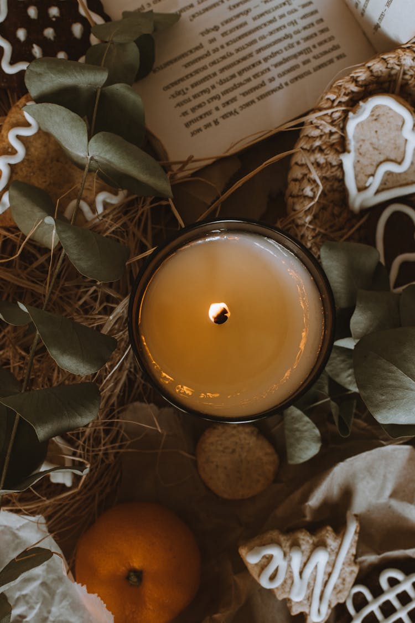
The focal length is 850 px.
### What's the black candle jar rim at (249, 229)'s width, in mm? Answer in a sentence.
For the black candle jar rim at (249, 229), the width is 82 mm.

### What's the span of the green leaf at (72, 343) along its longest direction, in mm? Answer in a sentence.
Measured end to end, the green leaf at (72, 343) is approximately 38 mm.

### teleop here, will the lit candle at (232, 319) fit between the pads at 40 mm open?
No.

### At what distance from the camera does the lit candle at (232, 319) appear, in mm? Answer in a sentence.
The lit candle at (232, 319) appears at a camera distance of 344 mm.

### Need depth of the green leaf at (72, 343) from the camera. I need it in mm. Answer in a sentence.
The green leaf at (72, 343) is at a depth of 326 mm.

